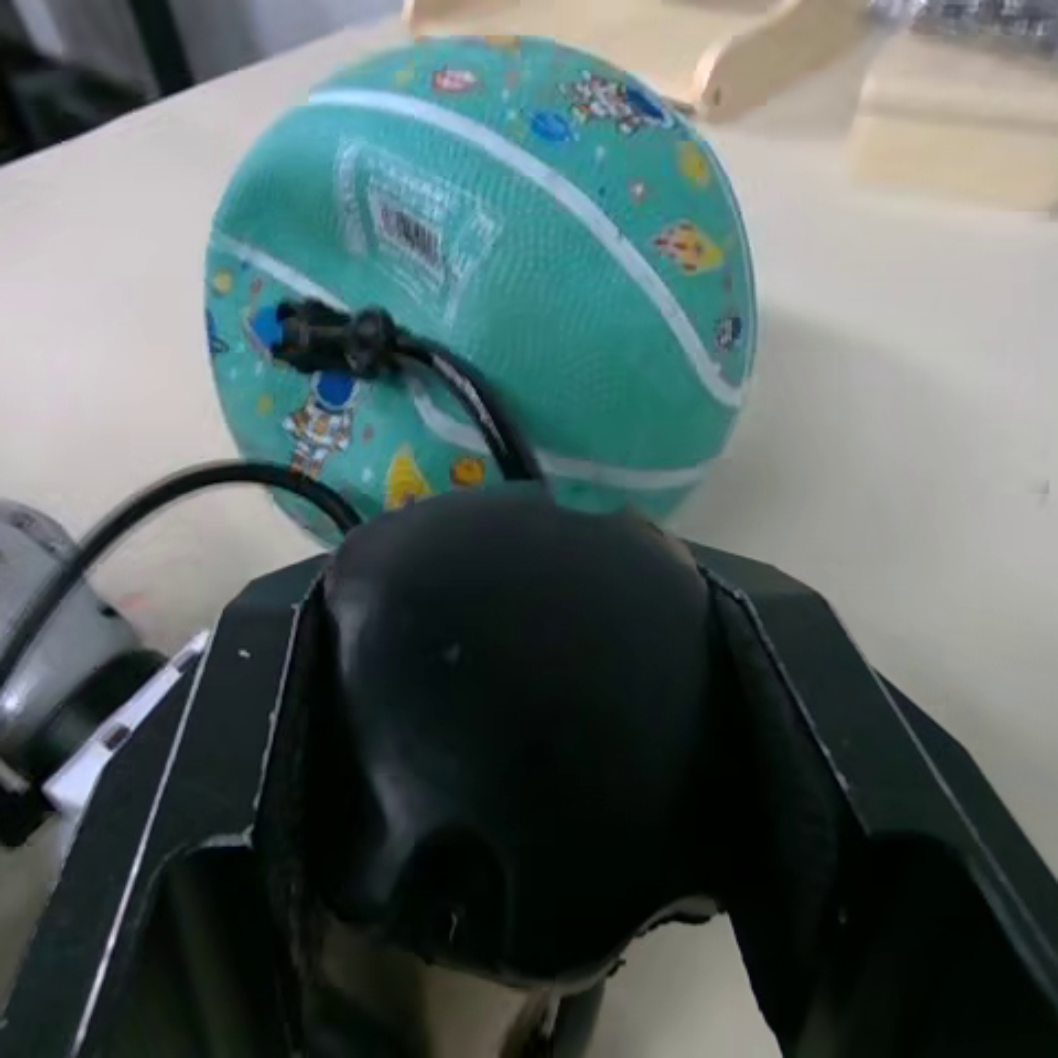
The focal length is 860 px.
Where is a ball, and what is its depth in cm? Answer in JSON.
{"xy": [494, 188], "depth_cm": 21.6}
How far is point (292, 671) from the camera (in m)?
0.07
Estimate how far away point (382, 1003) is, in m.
0.07
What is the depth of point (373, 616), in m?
0.07
